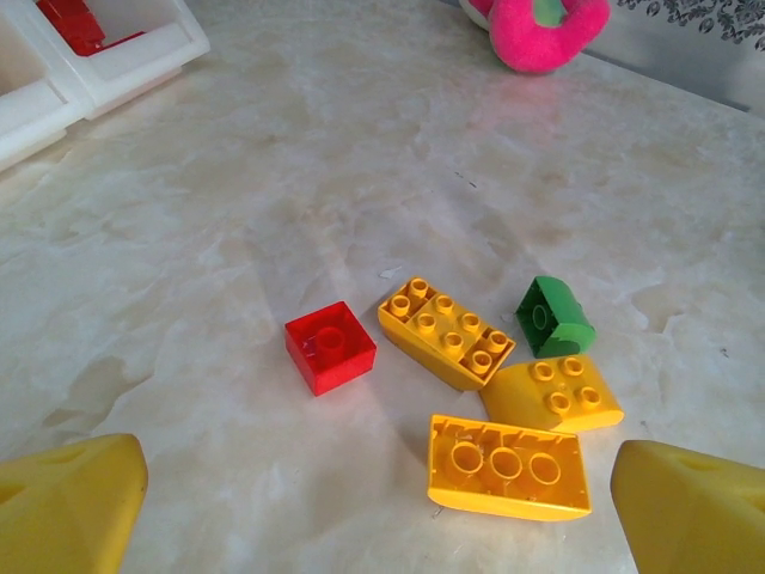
Question: If the loose green brick seen at (x=554, y=316) were shoved to the right across the picture, would it head toward the edge or the middle?
Answer: the edge

Question: A vertical line sweeps across the photo from left to right. Which does it reach last, the loose green brick seen at (x=554, y=316) or the loose red brick seen at (x=329, y=348)?
Answer: the loose green brick

